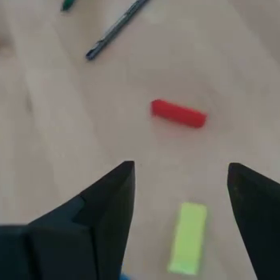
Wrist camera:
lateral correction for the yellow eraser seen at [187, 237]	Right.
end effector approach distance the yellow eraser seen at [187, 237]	58mm.
